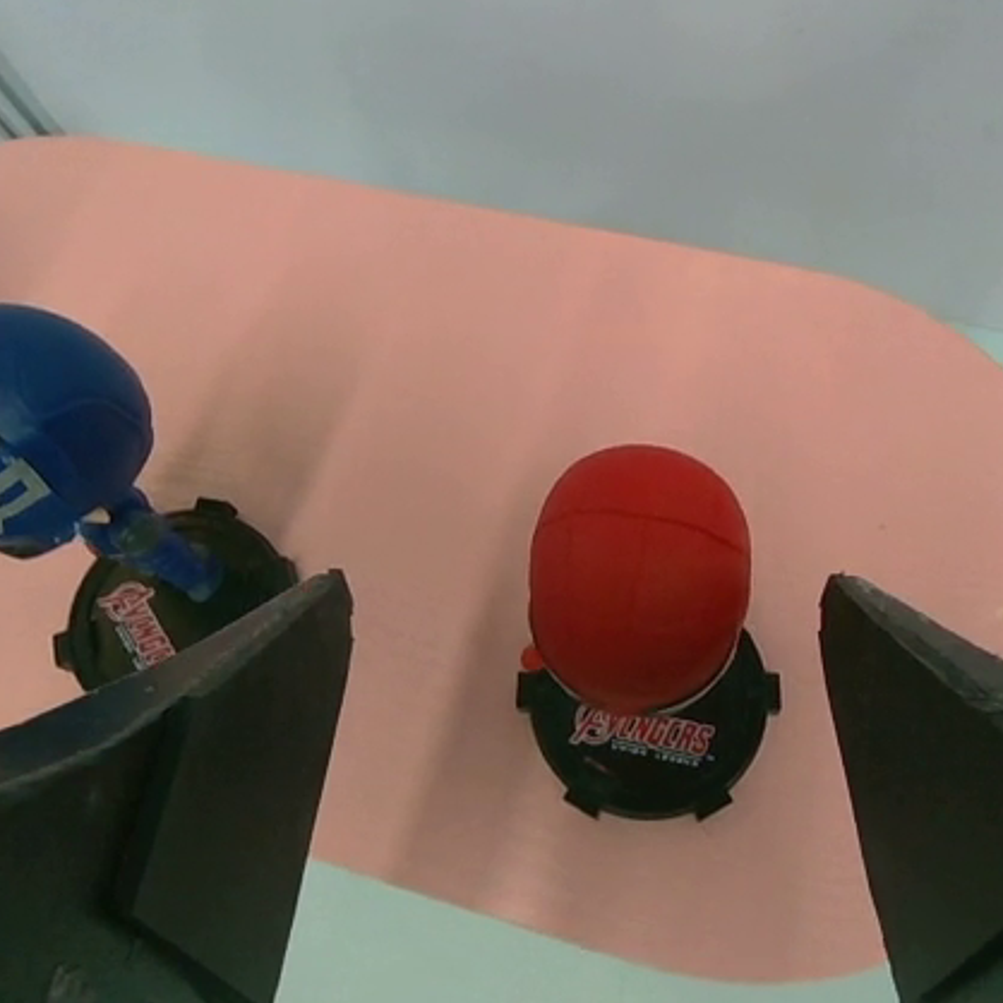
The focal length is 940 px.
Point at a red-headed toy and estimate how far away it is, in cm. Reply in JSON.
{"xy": [646, 694], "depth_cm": 15.0}
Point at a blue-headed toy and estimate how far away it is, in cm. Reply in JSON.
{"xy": [8, 423], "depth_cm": 15.2}
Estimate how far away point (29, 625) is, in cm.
23.6
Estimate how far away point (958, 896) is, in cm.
9.2
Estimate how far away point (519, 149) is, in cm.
63.0
